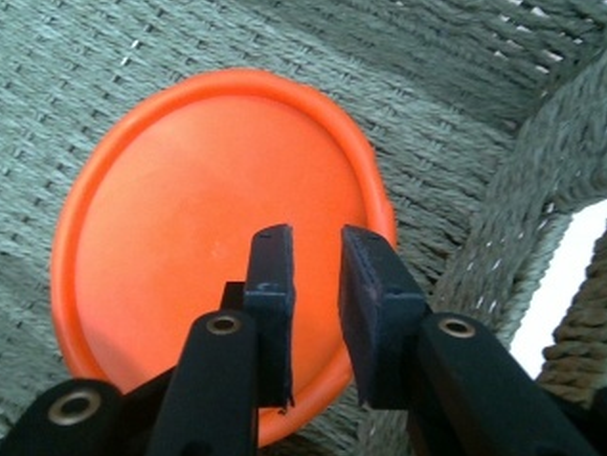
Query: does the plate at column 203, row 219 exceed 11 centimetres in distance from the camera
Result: Yes
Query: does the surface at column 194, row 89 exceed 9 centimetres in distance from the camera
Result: Yes
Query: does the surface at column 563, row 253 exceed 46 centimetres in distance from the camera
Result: No
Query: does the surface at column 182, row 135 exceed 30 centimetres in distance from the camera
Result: No
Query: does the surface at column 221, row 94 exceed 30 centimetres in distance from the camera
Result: No
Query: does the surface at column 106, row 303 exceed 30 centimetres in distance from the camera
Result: No
